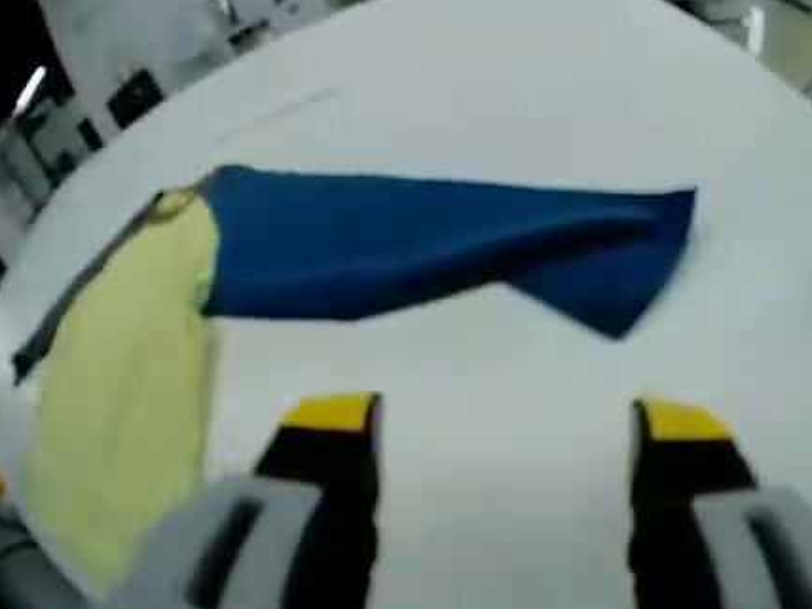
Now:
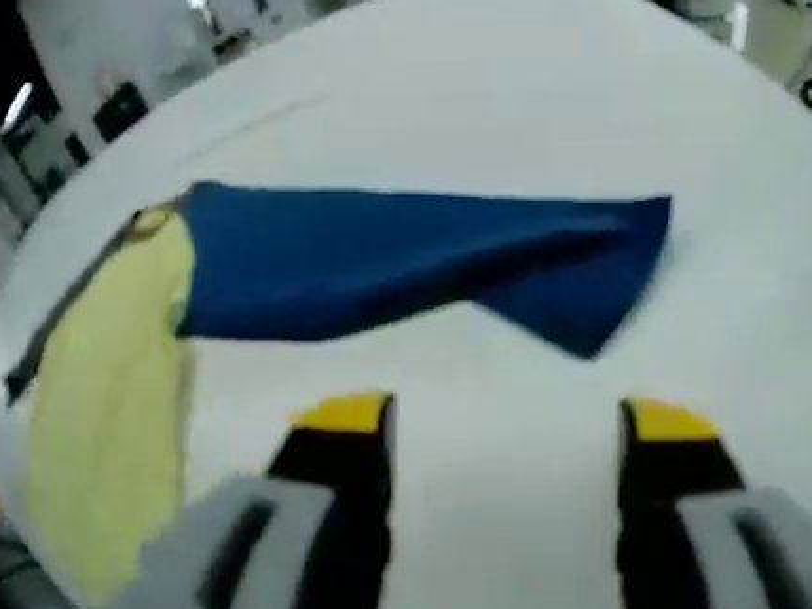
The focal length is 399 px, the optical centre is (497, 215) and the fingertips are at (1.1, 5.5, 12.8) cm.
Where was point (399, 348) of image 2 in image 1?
[431, 329]
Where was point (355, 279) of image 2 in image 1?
[384, 263]
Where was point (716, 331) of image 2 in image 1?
[736, 319]
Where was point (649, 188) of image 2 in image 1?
[673, 182]
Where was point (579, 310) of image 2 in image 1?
[608, 294]
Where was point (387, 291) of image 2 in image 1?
[417, 273]
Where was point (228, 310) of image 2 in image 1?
[255, 290]
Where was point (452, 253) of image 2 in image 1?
[481, 239]
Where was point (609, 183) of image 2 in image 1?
[633, 177]
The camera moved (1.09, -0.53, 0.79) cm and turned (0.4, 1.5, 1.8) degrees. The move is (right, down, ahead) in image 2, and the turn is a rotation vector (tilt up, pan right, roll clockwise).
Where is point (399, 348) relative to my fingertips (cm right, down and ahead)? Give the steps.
Match in image 1: (431, 329)
Lens distortion: too large to triangulate
Depth by eye ≈ 17.4 cm
Right of the camera ≈ -4.6 cm
Down from the camera ≈ 6.2 cm
Offset = (right, down, depth) - fingertips = (-4.6, 6.2, 17.4) - (1.1, 5.5, 12.8) = (-5.7, 0.7, 4.6) cm
Between the fingers? no
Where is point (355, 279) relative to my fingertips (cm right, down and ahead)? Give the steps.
Match in image 1: (384, 263)
Lens distortion: too large to triangulate
Depth by eye ≈ 19.9 cm
Right of the camera ≈ -7.5 cm
Down from the camera ≈ 3.4 cm
Offset = (right, down, depth) - fingertips = (-7.5, 3.4, 19.9) - (1.1, 5.5, 12.8) = (-8.6, -2.1, 7.1) cm
Between the fingers? no
